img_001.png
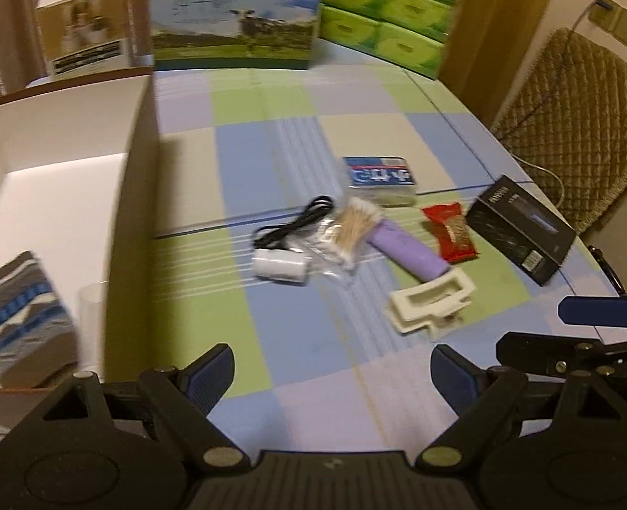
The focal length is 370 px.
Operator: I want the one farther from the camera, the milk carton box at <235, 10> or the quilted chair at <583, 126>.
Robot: The quilted chair
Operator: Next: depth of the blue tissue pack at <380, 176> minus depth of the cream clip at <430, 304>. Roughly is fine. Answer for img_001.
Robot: About 3 in
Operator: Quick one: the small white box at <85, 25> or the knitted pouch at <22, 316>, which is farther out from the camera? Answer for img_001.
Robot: The small white box
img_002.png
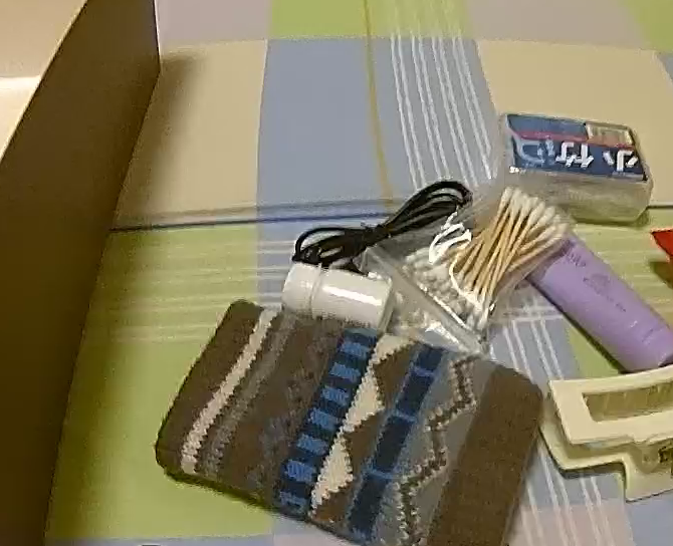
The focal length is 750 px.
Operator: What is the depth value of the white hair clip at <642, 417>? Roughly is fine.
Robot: About 11 in
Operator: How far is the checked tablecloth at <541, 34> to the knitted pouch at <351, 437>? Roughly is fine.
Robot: About 14 in
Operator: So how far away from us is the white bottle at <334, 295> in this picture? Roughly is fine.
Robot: About 13 in
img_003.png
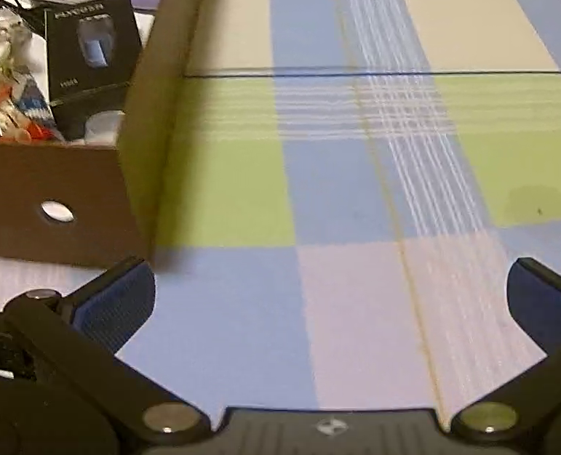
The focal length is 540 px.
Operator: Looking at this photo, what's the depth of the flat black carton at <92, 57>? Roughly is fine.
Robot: About 15 in
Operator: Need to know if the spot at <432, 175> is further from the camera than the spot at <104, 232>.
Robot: Yes
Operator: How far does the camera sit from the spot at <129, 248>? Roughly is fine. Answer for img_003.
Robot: About 12 in
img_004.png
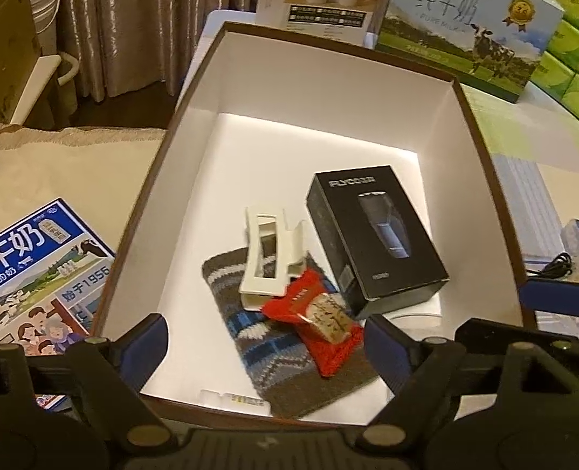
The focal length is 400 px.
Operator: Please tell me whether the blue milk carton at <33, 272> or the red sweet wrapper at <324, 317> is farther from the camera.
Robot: The blue milk carton
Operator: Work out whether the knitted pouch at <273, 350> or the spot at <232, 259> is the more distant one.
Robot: The spot at <232, 259>
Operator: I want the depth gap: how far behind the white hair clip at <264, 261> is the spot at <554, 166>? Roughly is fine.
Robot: About 9 in
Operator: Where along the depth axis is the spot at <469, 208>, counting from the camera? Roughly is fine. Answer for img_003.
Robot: About 15 in
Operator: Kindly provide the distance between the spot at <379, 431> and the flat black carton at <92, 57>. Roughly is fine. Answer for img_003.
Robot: About 15 in
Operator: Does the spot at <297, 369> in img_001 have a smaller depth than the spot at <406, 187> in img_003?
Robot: Yes
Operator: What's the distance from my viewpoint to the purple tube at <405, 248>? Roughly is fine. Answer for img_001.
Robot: About 14 in
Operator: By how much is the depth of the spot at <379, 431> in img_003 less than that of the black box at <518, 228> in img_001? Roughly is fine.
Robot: 12 in
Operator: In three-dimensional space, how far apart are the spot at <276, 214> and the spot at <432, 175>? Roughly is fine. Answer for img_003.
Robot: About 5 in
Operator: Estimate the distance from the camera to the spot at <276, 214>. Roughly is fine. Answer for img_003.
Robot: About 14 in
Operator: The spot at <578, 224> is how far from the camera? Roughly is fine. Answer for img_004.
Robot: About 16 in
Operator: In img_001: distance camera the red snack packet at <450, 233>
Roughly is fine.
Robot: About 14 in
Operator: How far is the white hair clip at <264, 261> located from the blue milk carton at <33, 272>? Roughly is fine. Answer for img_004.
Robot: About 14 in
